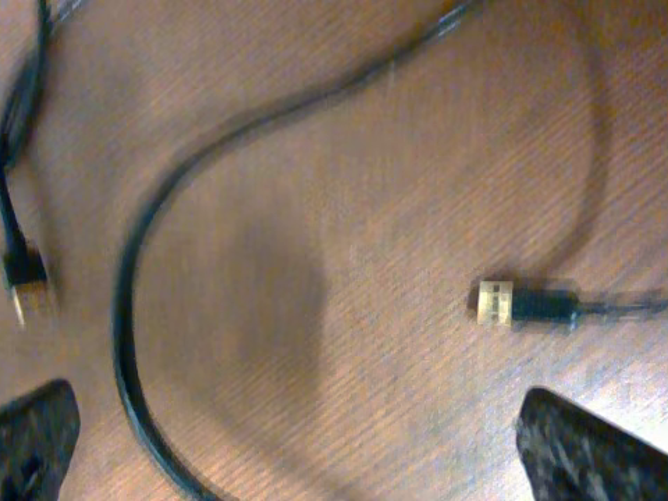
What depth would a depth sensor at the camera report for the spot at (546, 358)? 17.0 cm.
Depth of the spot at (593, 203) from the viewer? 17.7 cm.
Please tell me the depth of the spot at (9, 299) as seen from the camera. 19.1 cm.
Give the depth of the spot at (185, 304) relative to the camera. 18.4 cm.
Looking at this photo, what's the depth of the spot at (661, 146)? 17.8 cm.
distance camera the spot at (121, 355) 18.1 cm.
